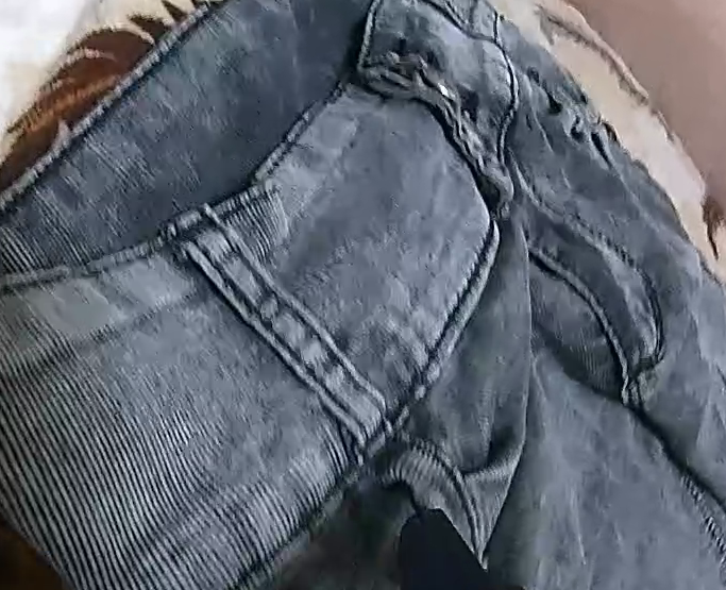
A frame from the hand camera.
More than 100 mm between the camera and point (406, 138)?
Yes
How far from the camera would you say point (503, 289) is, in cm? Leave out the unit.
18.0
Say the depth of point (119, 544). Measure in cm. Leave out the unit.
9.1
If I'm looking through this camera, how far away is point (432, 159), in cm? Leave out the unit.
19.4
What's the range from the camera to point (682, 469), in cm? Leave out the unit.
28.2
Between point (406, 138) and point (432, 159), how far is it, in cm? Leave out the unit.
1.0
